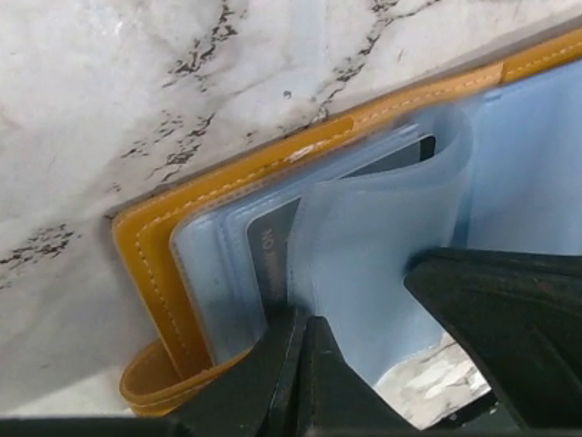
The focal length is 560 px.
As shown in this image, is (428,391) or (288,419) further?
(428,391)

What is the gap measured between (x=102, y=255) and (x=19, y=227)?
0.02 m

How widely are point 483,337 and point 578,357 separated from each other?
0.085 feet

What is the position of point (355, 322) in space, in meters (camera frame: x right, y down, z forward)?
(0.019, 0.031, 0.166)

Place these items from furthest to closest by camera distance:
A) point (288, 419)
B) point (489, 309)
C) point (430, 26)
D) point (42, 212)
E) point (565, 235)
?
1. point (565, 235)
2. point (489, 309)
3. point (430, 26)
4. point (42, 212)
5. point (288, 419)

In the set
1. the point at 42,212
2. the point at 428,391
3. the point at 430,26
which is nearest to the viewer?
the point at 42,212

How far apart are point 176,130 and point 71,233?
0.095 ft

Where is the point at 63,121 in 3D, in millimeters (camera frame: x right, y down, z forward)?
(-39, -17, 101)

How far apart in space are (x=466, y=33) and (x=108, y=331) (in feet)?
0.36

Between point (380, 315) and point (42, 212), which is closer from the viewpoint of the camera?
point (42, 212)

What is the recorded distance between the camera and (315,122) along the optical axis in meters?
0.13

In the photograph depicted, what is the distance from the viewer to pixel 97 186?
0.11 m

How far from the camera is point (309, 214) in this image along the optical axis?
13.4cm

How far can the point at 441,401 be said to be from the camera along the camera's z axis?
258 mm

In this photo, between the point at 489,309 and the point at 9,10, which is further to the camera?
the point at 489,309

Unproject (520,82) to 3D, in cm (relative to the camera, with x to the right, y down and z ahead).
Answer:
(6.0, -3.5, 14.6)

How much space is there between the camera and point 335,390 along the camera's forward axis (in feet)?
0.29

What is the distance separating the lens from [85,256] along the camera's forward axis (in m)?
0.12

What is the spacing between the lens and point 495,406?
0.31 metres

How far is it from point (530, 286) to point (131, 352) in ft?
0.34

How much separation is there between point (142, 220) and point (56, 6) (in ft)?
0.14

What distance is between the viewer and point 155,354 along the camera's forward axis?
140 millimetres

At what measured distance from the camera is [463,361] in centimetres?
24.5
